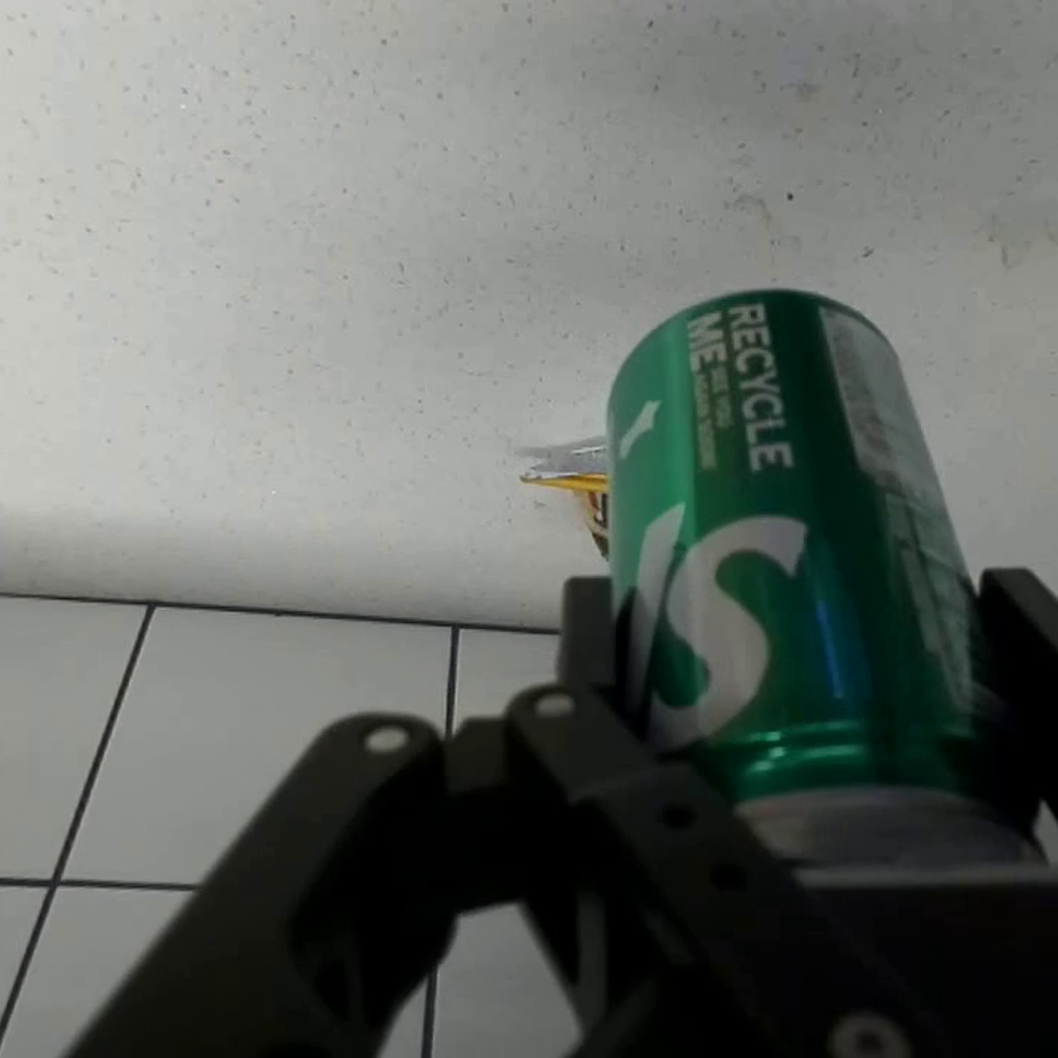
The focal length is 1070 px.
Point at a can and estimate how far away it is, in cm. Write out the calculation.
Position in the image: (783, 485)
Endpoints: (619, 625), (962, 558)
Apparent size = √((962 - 619)² + (625 - 558)²) = 349 px
Physical size ≈ 5.0 cm
Distance = focal length · physical size / apparent size = 1070 · 5.0 / 349 = 15.3 cm
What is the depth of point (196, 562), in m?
0.696
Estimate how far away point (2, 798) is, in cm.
60.2
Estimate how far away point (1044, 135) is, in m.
0.530
